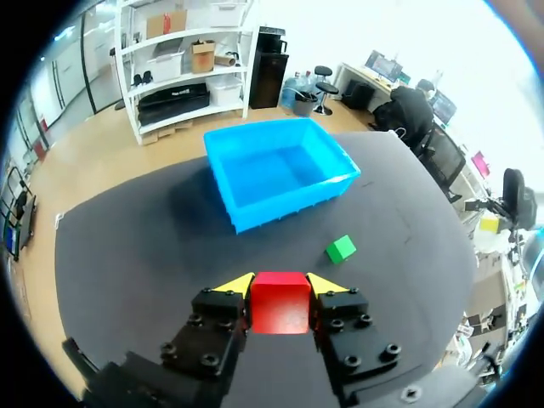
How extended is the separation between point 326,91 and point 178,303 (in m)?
2.264

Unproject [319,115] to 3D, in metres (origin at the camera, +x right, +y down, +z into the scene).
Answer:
(0.482, -1.146, 1.963)

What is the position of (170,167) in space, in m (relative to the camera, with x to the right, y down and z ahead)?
(-0.220, -0.082, 0.304)

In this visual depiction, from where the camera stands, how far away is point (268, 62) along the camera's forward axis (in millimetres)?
1323

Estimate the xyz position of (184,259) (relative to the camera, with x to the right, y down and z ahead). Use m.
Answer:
(-0.138, 0.074, 0.224)

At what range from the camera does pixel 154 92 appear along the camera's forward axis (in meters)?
1.141

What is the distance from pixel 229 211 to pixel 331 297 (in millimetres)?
157

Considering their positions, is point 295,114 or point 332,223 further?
point 295,114

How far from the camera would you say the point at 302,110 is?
1.787 metres

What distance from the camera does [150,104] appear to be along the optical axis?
1.064m

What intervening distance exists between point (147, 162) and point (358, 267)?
1.569 meters

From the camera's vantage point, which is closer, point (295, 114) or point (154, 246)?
point (154, 246)

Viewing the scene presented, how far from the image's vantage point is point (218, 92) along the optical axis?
130.4 centimetres

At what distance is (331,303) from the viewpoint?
70 millimetres

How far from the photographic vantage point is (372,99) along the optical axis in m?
2.212

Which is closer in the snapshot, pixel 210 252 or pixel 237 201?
pixel 210 252

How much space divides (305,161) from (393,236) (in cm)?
24.8

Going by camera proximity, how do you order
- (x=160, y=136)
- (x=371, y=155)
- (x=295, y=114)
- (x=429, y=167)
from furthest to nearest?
(x=295, y=114) → (x=160, y=136) → (x=429, y=167) → (x=371, y=155)

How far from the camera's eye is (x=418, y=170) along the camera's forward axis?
19.67 inches

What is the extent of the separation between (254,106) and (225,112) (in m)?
0.329

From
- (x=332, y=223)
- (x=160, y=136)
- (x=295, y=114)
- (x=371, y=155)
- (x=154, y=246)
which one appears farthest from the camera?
(x=295, y=114)

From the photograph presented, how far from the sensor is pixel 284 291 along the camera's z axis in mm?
85

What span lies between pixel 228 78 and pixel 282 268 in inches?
74.45
